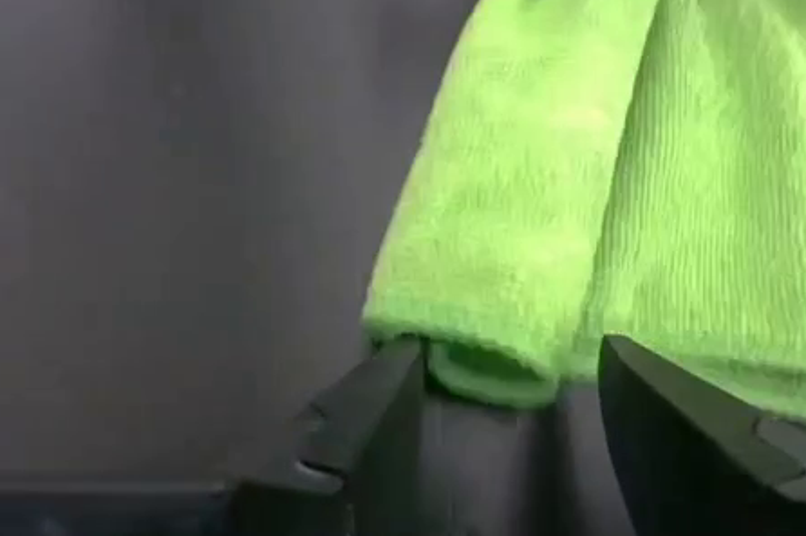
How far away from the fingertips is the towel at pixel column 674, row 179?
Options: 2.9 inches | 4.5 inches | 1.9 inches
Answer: 2.9 inches
